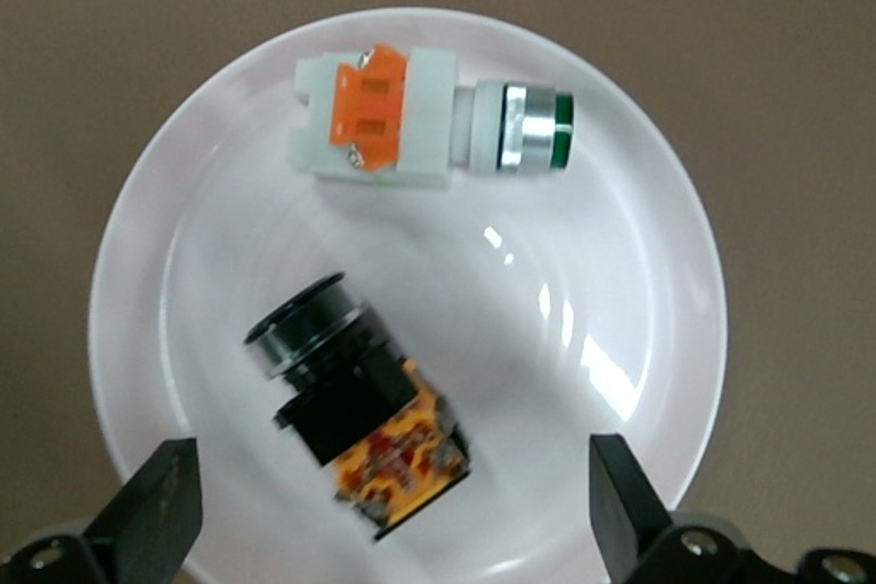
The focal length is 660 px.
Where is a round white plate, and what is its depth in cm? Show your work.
Location: (557, 299)
Endpoints: (91, 311), (724, 311)
Span in the image = 724 - 91 = 633 px
True span ≈ 18.5 cm
Depth = focal length · true span / span in the image = 660 · 18.5 / 633 = 19.3 cm
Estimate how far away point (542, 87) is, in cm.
19.2
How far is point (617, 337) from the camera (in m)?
0.20
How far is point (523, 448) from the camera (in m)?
0.20
